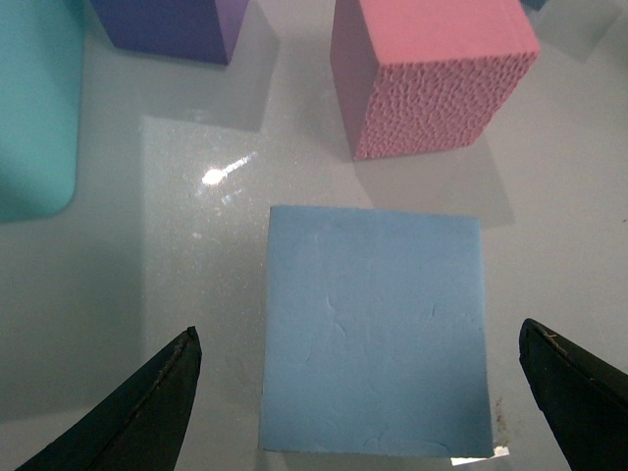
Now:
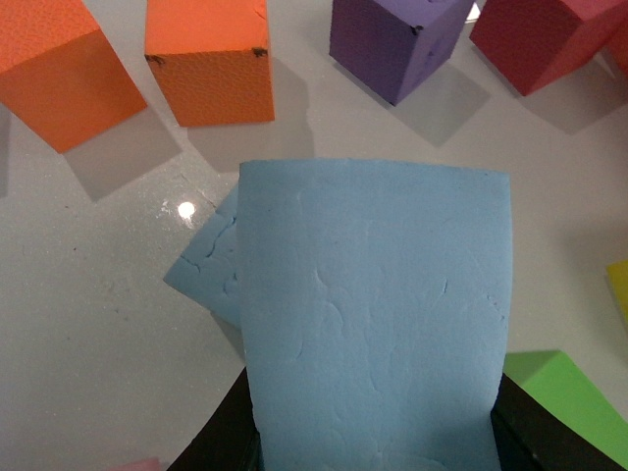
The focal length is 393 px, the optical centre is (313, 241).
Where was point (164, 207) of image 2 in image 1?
out of view
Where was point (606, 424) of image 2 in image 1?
out of view
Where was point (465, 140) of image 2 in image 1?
out of view
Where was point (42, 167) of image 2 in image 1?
out of view
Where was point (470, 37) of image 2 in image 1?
out of view
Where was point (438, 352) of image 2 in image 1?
moved
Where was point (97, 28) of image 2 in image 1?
out of view
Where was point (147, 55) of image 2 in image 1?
out of view
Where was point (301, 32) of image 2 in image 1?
out of view
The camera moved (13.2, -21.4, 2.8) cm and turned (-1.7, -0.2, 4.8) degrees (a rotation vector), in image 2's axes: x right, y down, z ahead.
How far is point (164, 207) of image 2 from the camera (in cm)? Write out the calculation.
In image 1: out of view, so can't triangulate
Estimated depth ≈ 22.5 cm
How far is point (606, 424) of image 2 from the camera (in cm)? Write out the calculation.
In image 1: out of view, so can't triangulate
Estimated depth ≈ 13.7 cm
